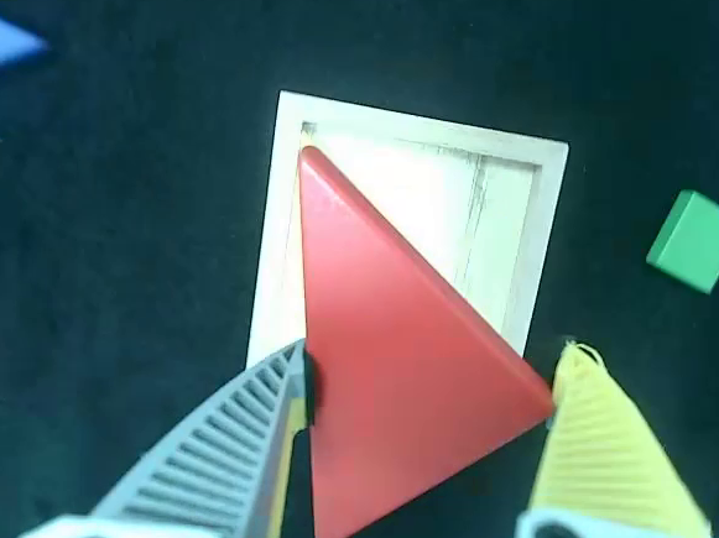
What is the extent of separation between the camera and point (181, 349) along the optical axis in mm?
231

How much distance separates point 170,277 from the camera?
0.736ft

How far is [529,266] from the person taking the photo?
0.814 ft

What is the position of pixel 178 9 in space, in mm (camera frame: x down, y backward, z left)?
(-96, -208, 66)

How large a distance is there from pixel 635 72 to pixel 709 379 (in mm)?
150

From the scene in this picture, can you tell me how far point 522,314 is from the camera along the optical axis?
249 mm

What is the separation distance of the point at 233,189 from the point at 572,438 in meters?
0.16

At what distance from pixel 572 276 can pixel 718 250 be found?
67 millimetres

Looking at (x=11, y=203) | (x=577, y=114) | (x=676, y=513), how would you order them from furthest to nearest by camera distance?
1. (x=577, y=114)
2. (x=11, y=203)
3. (x=676, y=513)

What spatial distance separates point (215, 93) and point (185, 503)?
17.0cm

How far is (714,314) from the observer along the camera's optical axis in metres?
0.27

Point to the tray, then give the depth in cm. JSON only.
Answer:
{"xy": [277, 229], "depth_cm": 22.3}

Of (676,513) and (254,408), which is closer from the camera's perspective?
(676,513)

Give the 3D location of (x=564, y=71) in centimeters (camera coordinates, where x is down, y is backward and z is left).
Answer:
(-8.2, -23.3, -8.5)

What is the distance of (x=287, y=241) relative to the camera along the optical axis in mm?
224

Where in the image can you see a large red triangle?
[399, 390]

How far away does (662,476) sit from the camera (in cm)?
8.6

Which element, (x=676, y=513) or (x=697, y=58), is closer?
(x=676, y=513)

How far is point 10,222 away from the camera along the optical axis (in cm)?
21.2
